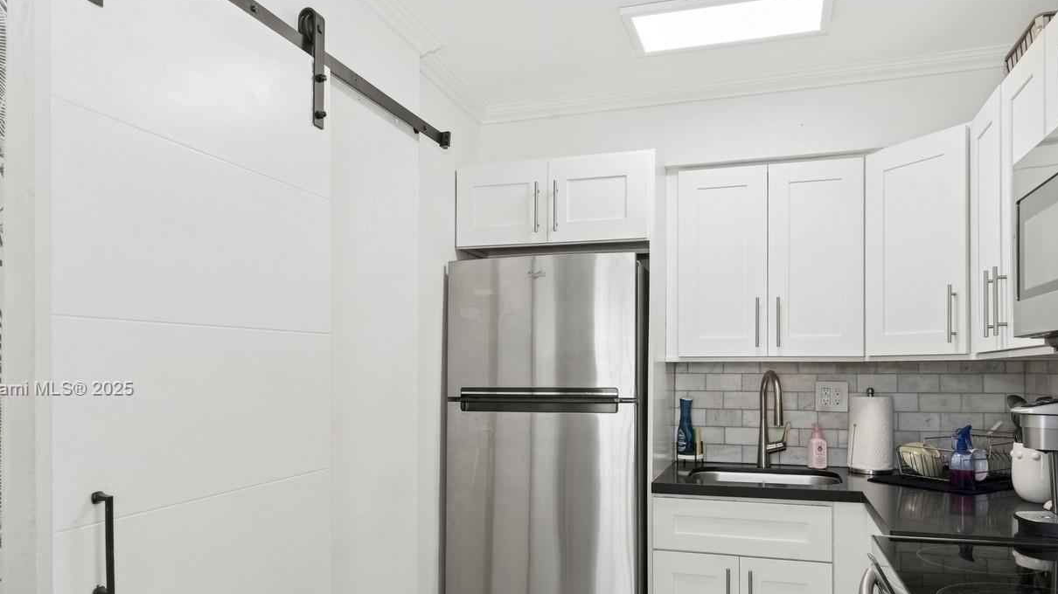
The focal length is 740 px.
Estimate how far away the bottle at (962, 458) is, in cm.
241.7
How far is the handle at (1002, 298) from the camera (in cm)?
198.8
